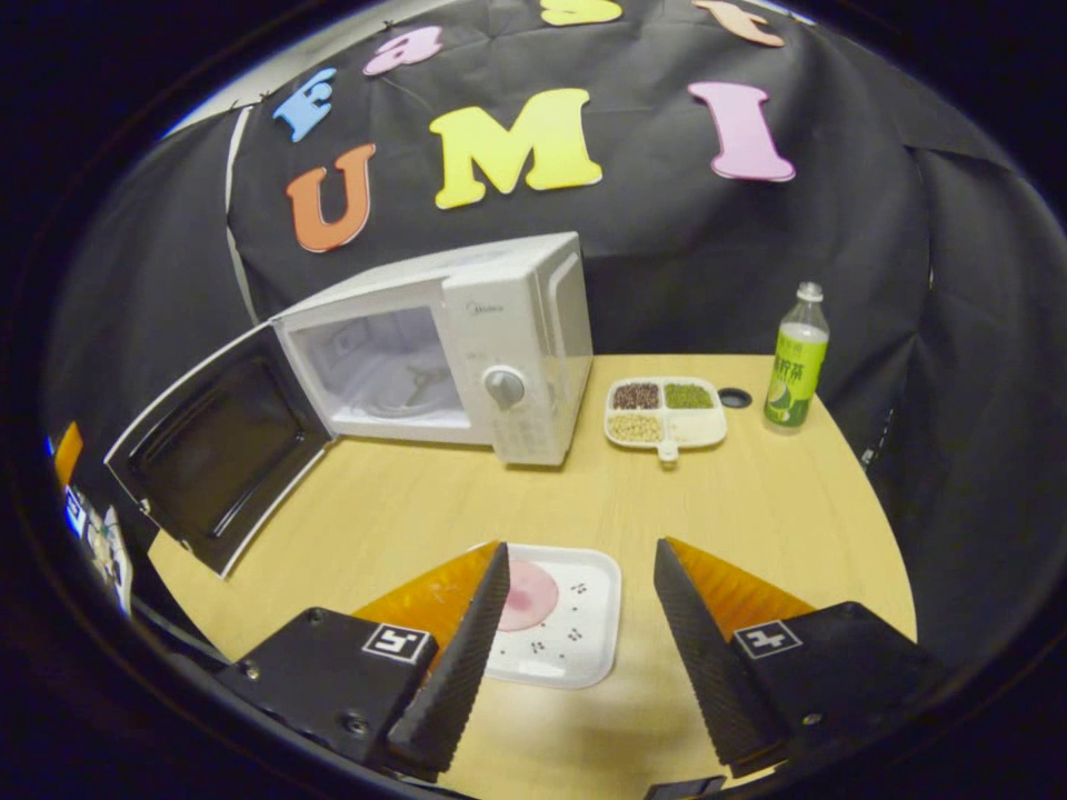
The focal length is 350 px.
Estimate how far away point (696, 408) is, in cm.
46.0
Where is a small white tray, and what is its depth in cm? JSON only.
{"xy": [694, 426], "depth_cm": 42.9}
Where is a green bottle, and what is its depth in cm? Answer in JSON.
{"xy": [803, 340], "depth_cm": 33.3}
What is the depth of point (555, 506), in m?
0.37
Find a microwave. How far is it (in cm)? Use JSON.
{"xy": [467, 359], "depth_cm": 32.5}
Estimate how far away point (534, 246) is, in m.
0.42
